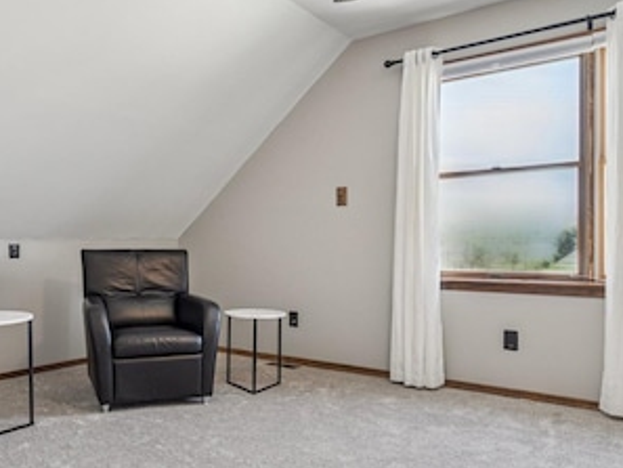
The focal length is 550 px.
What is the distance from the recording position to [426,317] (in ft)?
12.9

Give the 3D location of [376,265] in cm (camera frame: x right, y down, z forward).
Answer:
(44, 25, 430)

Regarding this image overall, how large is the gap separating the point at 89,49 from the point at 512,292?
303cm

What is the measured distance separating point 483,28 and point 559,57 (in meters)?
0.54

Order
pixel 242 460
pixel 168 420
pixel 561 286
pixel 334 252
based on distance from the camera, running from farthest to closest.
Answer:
pixel 334 252 > pixel 561 286 > pixel 168 420 > pixel 242 460

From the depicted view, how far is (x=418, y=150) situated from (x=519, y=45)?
2.82 ft

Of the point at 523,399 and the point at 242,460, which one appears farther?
the point at 523,399

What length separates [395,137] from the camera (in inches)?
168

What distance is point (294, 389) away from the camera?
3.76 metres

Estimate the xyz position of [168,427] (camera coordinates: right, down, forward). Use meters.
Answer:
(-0.78, 1.05, 2.83)

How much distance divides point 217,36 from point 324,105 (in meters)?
1.32

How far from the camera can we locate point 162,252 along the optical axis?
12.9ft

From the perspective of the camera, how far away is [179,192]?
469cm

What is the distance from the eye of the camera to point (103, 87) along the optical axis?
10.5 ft

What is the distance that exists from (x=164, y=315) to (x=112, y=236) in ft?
4.46

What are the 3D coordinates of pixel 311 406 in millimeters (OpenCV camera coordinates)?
(-27, 1064, 3379)

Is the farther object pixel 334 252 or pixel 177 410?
pixel 334 252

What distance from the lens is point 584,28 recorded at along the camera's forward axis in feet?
12.2

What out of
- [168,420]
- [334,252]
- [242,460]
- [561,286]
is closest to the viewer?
[242,460]

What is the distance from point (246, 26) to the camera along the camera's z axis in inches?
141

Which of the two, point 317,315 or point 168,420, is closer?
point 168,420

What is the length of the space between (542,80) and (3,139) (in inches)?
134

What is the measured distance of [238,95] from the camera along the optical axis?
413cm
